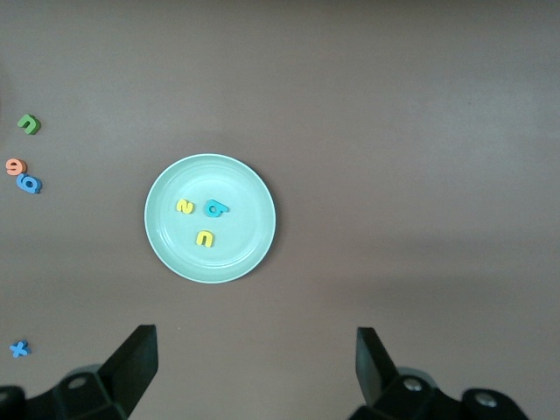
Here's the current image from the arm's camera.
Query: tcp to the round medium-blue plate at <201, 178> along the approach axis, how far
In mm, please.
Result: 371 mm
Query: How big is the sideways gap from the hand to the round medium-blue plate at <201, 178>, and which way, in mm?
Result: left: 110 mm
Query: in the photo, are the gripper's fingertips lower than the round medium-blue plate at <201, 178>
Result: yes
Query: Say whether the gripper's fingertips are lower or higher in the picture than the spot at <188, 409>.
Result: higher
